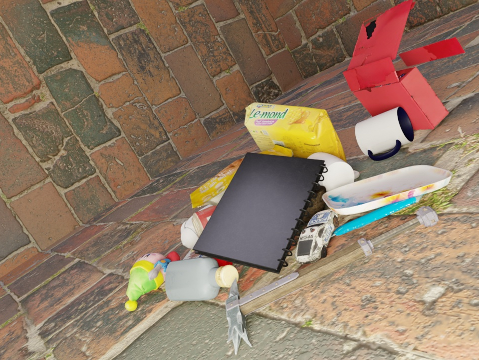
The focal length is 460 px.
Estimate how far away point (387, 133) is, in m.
0.936
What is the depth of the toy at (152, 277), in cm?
95.0
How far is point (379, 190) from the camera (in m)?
0.728
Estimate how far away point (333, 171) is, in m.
0.881
